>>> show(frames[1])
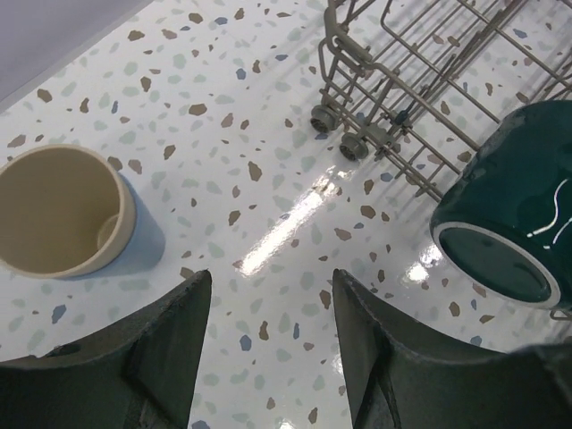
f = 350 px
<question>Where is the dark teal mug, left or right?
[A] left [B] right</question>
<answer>[B] right</answer>
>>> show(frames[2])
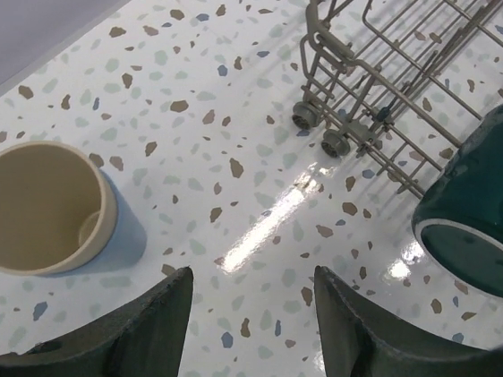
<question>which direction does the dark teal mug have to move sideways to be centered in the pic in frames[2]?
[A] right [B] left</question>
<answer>[B] left</answer>
